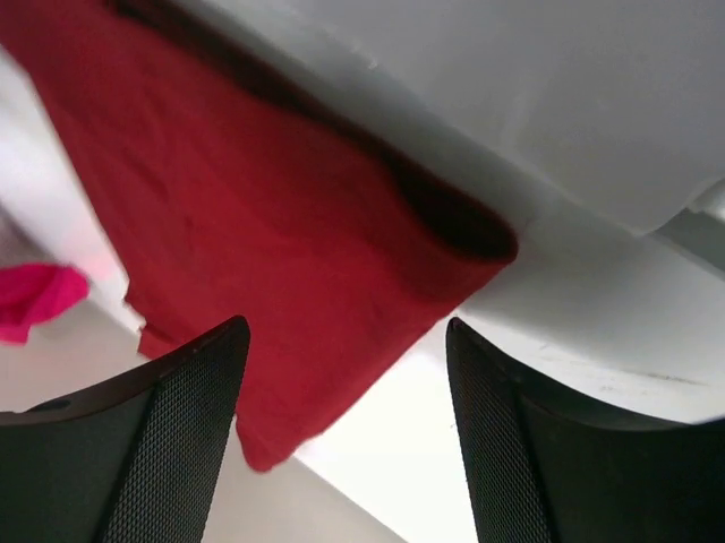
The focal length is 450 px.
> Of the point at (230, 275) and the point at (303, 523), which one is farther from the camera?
The point at (303, 523) sits farther back.
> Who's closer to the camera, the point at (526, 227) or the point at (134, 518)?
The point at (134, 518), it seems.
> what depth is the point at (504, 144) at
Roughly 4 in.
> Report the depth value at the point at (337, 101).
5 in.
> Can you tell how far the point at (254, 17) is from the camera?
I'd estimate 4 in.
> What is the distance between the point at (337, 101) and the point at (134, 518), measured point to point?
That's roughly 4 in.
